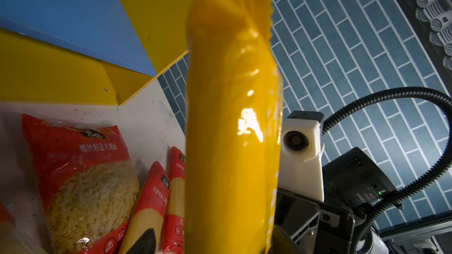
Estimate the distance from the fingertips to the blue board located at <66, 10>.
336 mm
Along the direction of approach, how far does the red bag located at <89, 187> lie ahead of the tips?
142 mm
Must the end effector translate rightward to align with the red bag located at <89, 187>?
no
